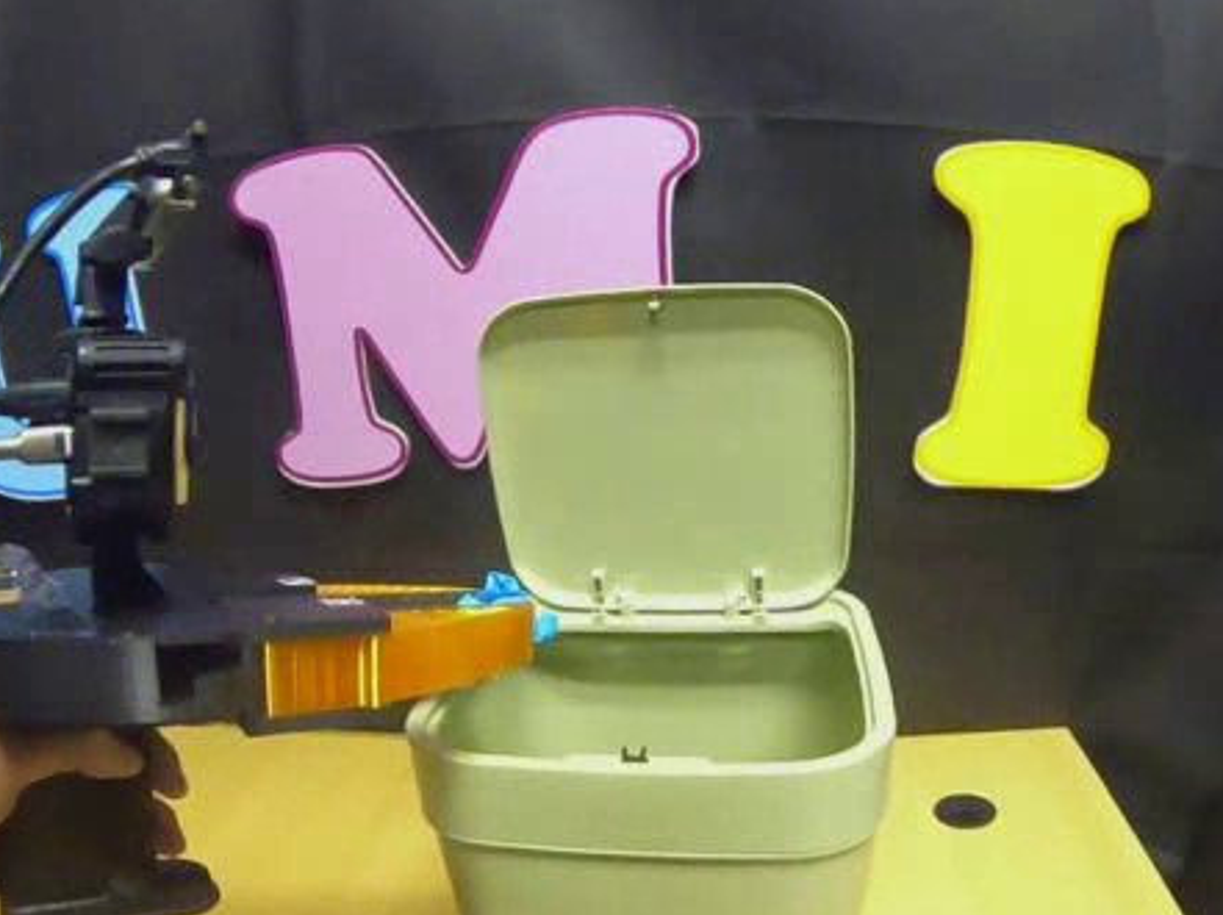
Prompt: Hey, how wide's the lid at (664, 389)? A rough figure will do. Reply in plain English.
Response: Width-wise, the lid at (664, 389) comes in at 193 millimeters.

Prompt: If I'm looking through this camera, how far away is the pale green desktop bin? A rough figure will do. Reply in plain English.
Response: The camera is separated from the pale green desktop bin by 332 millimeters.

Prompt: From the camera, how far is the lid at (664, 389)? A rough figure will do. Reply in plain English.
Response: Judging by eye, the lid at (664, 389) is 446 millimeters from the camera.

